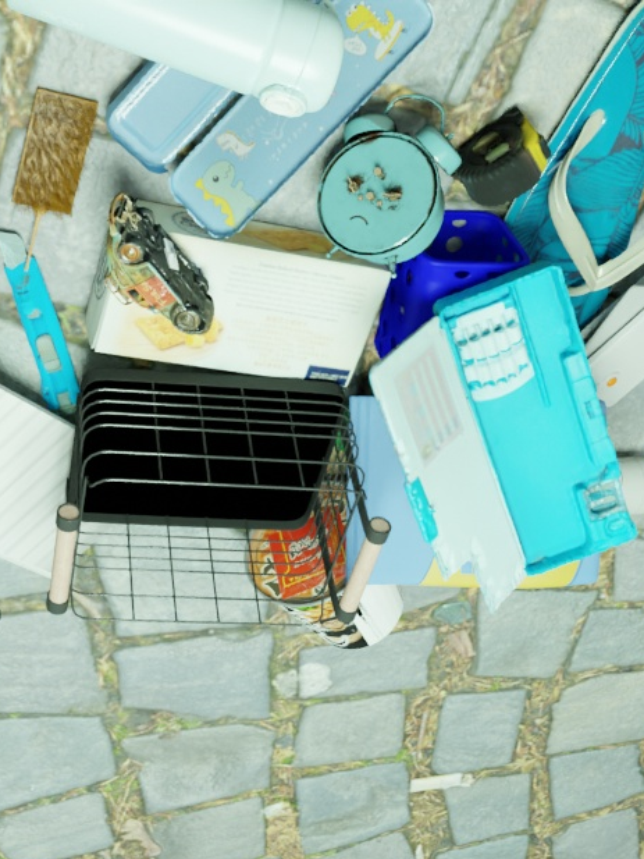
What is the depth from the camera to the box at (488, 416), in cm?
93.5
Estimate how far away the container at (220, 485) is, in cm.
97.7
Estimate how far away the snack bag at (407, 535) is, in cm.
104.0
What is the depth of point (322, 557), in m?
1.06
